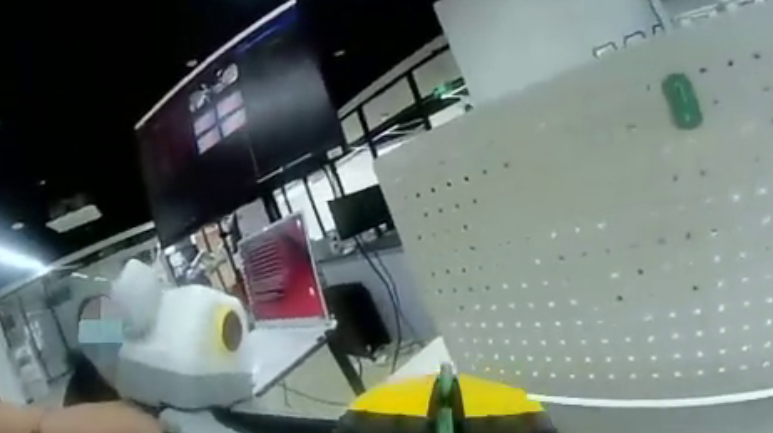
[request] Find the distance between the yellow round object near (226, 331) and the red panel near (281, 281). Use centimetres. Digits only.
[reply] 66.6
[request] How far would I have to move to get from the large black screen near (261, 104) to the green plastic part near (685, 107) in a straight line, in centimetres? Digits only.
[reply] 68.5
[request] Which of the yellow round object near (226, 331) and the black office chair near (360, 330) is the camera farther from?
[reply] black office chair
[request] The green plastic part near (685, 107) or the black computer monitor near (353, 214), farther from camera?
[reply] black computer monitor
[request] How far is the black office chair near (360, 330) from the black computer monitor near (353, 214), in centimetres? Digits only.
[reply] 94.2
